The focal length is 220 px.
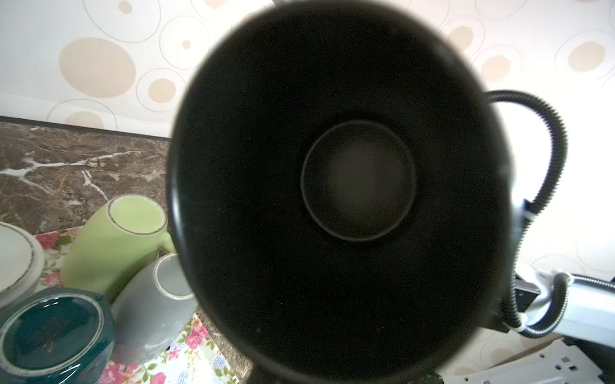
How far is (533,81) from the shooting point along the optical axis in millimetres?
508

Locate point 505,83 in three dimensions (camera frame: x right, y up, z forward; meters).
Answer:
(0.493, 0.249, 0.527)

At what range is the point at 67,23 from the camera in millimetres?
317

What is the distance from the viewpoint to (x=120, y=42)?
375mm

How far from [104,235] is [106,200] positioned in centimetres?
16.6

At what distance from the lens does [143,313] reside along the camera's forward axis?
20.8 centimetres

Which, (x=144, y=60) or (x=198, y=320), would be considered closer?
(x=198, y=320)

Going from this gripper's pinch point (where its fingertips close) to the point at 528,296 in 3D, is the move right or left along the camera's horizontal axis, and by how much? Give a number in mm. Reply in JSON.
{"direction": "right", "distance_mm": 228}

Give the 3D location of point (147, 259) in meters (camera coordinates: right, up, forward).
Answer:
(-0.180, -0.072, 0.247)

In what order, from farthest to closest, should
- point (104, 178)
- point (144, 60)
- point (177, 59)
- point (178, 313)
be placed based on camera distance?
point (177, 59) > point (144, 60) > point (104, 178) > point (178, 313)

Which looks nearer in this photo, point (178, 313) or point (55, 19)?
point (178, 313)

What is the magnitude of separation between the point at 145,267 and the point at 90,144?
30.0 centimetres

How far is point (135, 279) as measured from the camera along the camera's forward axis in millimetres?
220

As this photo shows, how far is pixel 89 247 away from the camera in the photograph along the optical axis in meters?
0.221

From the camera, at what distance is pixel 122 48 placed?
382 millimetres

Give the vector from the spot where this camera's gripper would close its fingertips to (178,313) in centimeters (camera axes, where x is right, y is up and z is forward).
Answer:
(-12.4, -6.1, 11.8)

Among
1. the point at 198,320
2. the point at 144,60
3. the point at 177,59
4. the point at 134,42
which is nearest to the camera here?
the point at 198,320

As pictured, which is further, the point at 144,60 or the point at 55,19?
the point at 144,60

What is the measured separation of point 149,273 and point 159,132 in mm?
450

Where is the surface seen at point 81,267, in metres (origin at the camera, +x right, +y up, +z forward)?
(-0.237, -0.074, 0.227)

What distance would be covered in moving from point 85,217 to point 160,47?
32.4cm

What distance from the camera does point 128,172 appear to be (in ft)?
1.303

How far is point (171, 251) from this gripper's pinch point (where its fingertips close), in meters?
0.238

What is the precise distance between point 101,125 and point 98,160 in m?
0.120

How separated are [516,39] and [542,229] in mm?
431

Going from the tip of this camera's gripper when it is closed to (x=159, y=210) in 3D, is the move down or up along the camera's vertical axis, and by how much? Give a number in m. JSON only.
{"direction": "up", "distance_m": 0.030}

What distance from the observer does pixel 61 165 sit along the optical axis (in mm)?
324
